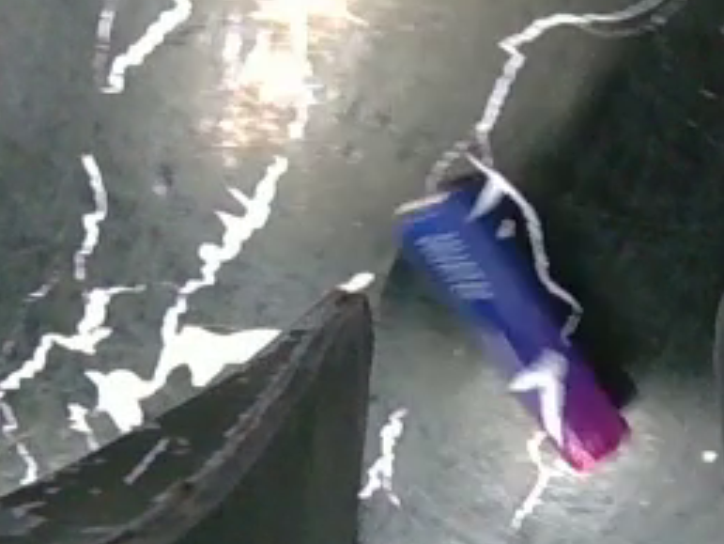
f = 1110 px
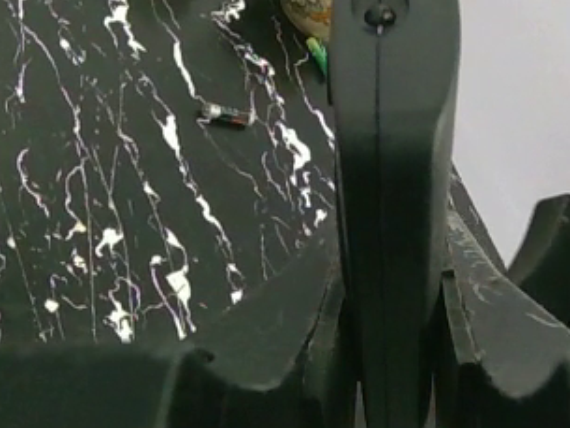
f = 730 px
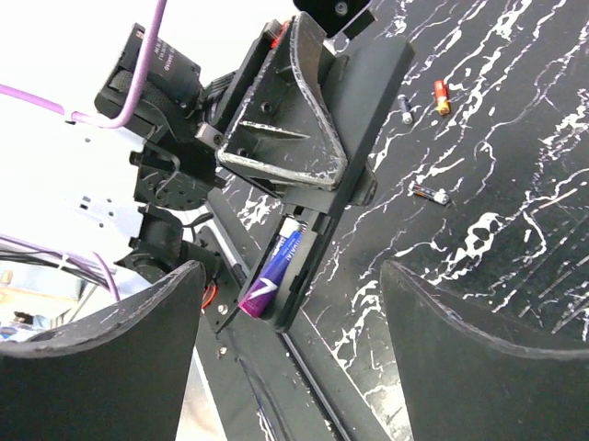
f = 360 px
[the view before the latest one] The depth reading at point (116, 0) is 520 mm.
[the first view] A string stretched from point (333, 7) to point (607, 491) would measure 80 mm.
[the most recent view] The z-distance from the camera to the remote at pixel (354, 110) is 170 mm.
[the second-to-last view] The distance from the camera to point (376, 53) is 71 mm.
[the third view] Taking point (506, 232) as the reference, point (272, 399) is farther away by 84 mm.
